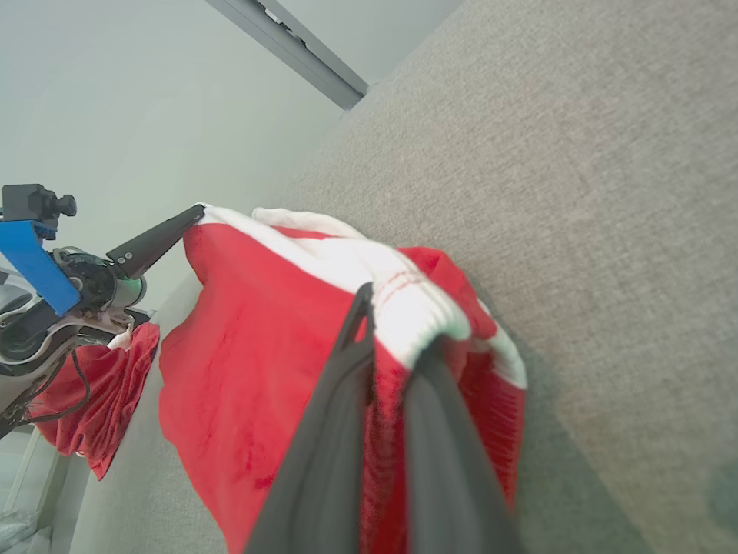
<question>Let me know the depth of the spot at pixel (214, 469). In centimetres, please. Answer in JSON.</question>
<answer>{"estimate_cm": 21.0}</answer>
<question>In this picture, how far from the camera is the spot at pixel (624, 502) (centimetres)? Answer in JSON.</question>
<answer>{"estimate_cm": 9.0}</answer>
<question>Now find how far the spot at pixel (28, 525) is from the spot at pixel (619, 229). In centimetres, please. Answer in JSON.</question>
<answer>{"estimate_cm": 348.3}</answer>
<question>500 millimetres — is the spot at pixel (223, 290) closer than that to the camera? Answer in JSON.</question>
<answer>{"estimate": true}</answer>
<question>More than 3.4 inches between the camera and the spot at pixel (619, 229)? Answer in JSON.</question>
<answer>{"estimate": true}</answer>
